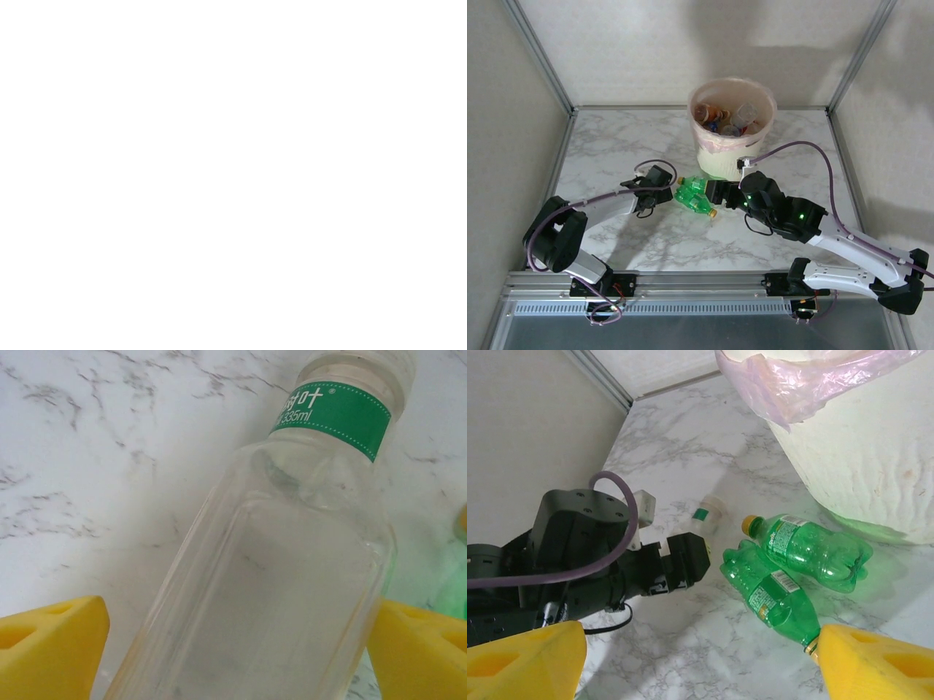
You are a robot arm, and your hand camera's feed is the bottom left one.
1. What's the distance from my viewpoint to the point at column 26, row 372? Reply in plain English.
It's 12.2 centimetres away.
2. If I drew a straight line from the point at column 49, row 547 to the point at column 52, row 495, how long would it be? Reply in plain English.
roughly 2.2 centimetres
3. What is the distance between the camera and the point at column 49, row 547? Reply in plain English.
It's about 12.0 centimetres away.
4. What's the distance from my viewpoint to the point at column 52, row 495? Reply in plain English.
The point at column 52, row 495 sits about 12.1 centimetres away.
5. If I'm looking through this camera, how far away is the point at column 447, row 408? Reply in plain English.
The depth is 13.5 centimetres.
6. Distance of the point at column 461, row 507 from the lens? Reply in plain English.
The point at column 461, row 507 sits about 13.4 centimetres away.
7. How far does the point at column 22, row 531 lie from the point of view of this shot? Reply in plain English.
I'd say 12.0 centimetres.
8. How far back from the lens is the point at column 466, row 452? Reply in plain English.
Close to 13.5 centimetres.
